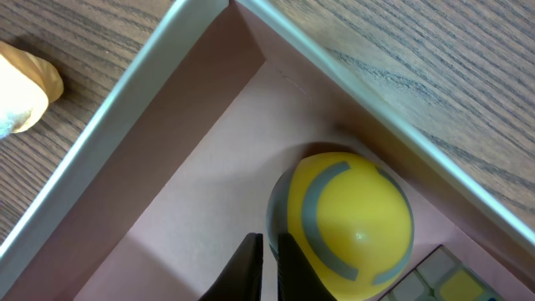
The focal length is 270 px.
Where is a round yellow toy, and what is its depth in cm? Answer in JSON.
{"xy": [338, 204], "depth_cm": 9.8}
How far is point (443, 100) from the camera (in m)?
0.132
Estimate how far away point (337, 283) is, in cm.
9.7
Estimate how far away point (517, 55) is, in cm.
12.6
